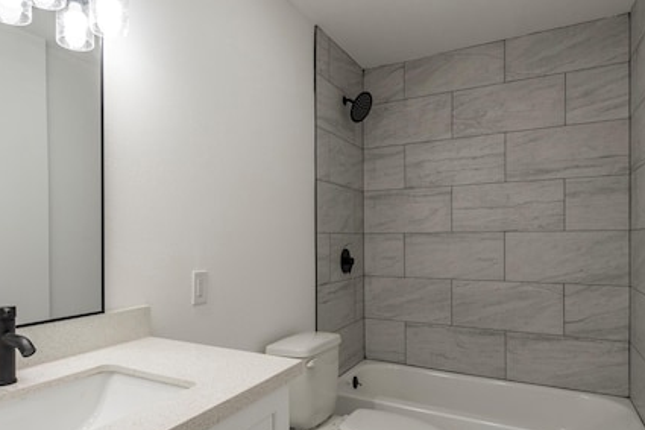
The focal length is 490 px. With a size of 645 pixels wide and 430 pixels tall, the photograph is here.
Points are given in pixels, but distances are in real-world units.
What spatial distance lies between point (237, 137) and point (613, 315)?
218 cm

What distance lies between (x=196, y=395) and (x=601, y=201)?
256cm

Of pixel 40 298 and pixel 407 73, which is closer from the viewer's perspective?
pixel 40 298

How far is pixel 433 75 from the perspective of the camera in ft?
10.5

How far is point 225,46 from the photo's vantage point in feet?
6.53

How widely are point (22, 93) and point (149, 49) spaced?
489 mm

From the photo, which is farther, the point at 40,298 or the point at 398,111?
the point at 398,111

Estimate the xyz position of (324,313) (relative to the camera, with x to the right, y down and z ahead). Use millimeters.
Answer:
(1, 554, 2720)

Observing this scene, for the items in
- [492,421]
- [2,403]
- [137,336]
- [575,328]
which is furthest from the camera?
[575,328]

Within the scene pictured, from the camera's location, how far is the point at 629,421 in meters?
2.46

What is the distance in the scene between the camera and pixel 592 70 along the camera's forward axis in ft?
9.35

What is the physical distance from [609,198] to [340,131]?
1479 mm

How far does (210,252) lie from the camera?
1848mm

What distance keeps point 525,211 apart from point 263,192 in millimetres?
1601

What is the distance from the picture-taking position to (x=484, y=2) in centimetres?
260

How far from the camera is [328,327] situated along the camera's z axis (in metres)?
2.76

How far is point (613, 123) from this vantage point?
2801 millimetres

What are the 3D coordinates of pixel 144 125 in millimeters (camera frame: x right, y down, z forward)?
(-592, -297, 1571)

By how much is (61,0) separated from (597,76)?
2682mm

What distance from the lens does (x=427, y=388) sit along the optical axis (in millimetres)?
3009

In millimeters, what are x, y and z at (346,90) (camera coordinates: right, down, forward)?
(139, -776, 3133)

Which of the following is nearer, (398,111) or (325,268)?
(325,268)

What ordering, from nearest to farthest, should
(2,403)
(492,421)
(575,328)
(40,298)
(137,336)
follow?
(2,403) < (40,298) < (137,336) < (492,421) < (575,328)
